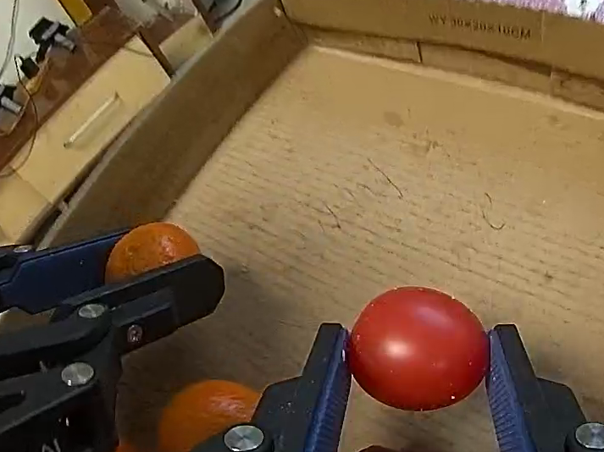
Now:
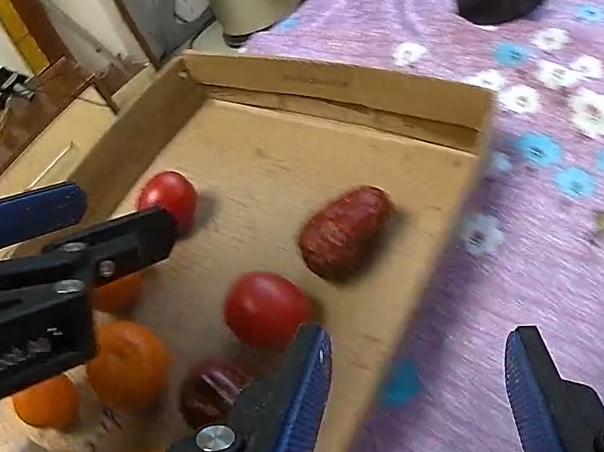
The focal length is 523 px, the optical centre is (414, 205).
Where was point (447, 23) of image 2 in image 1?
out of view
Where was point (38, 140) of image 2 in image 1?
[80, 91]
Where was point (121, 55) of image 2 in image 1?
[168, 4]
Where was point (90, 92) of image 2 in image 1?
[135, 42]
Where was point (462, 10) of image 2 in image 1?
out of view
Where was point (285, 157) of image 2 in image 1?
[434, 127]
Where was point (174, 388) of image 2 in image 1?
out of view
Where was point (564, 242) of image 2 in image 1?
out of view
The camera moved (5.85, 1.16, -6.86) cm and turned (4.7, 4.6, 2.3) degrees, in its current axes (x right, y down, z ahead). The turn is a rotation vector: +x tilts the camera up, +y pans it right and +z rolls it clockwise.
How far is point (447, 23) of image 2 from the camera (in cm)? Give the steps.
In image 1: out of view, so can't triangulate
Depth ~ 31.9 cm
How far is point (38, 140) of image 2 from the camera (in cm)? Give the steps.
In image 1: (80, 91)
Lens distortion: too large to triangulate
Depth ~ 133.4 cm
